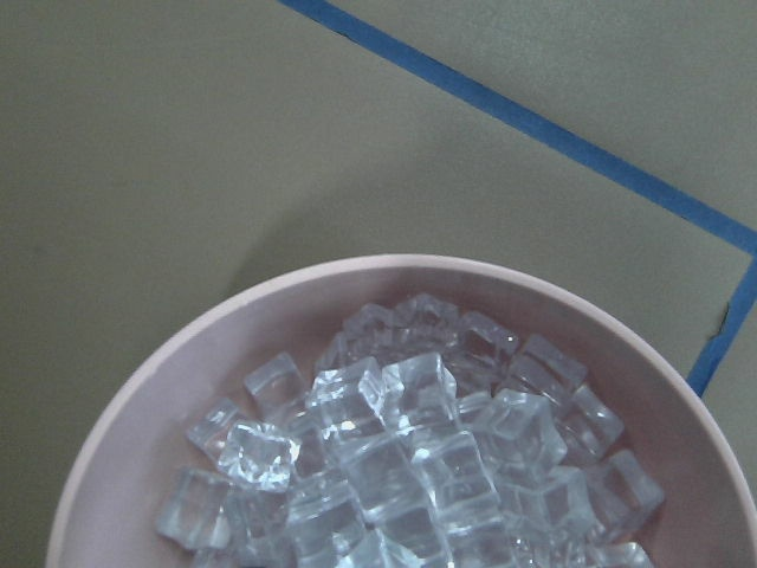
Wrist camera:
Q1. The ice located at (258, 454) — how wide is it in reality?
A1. About 24 millimetres

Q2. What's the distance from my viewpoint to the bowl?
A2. About 172 millimetres

